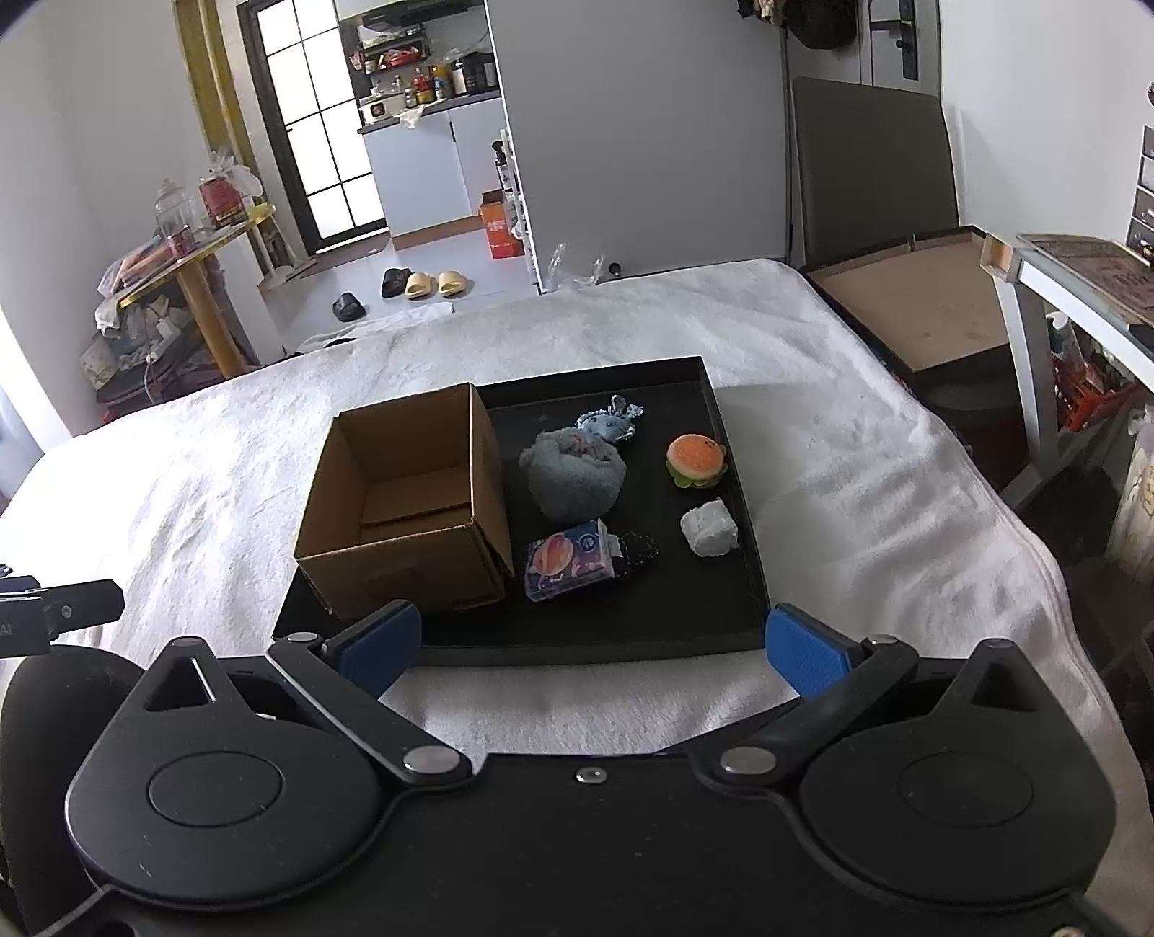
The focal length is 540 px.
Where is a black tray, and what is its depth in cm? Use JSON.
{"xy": [686, 606], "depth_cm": 39.2}
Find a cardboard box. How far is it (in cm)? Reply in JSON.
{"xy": [503, 245], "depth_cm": 212.1}
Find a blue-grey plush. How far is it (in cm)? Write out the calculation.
Location: (575, 473)
Opposite edges: (531, 494), (617, 452)
Apparent size = sqrt((617 - 531)^2 + (494 - 452)^2) = 96 px
Physical size ≈ 8.1 cm
Distance from the camera = focal length * physical size / apparent size = 540 * 8.1 / 96 = 45.6 cm
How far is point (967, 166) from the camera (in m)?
0.723
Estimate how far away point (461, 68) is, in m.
2.130
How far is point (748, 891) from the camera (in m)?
0.036
